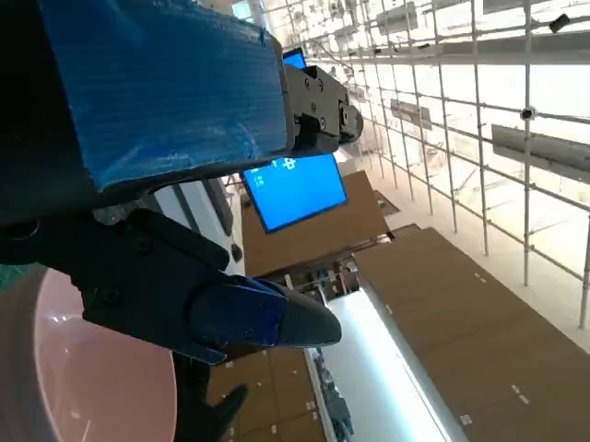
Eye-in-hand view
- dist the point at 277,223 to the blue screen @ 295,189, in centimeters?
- 14.4 centimeters
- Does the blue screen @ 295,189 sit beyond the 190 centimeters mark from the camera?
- no
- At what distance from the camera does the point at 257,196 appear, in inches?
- 51.7 inches
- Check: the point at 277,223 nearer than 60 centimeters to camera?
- no
